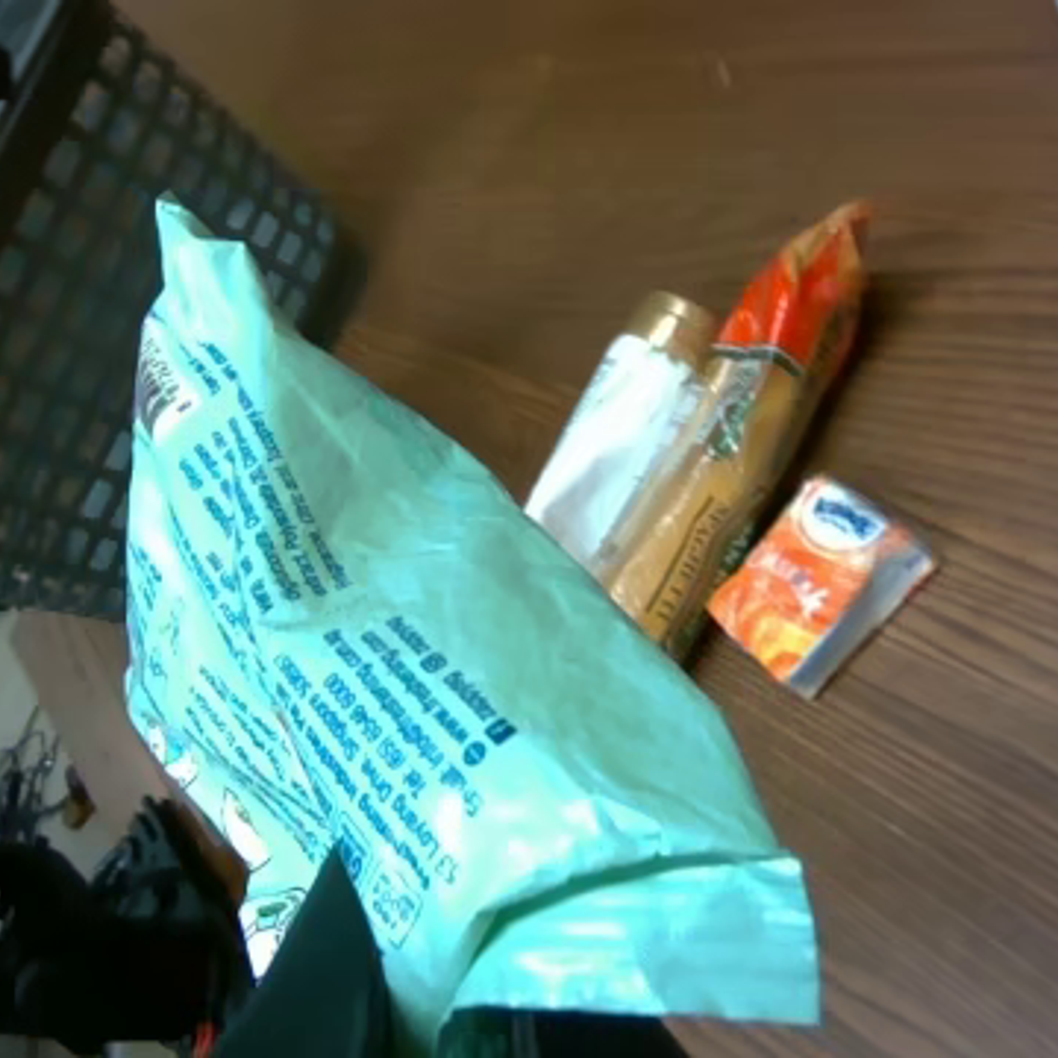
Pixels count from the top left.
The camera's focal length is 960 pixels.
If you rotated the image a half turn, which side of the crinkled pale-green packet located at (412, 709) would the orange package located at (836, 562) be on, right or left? Left
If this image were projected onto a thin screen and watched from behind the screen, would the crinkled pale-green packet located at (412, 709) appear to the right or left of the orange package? Right
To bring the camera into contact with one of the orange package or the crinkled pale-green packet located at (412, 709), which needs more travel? The orange package
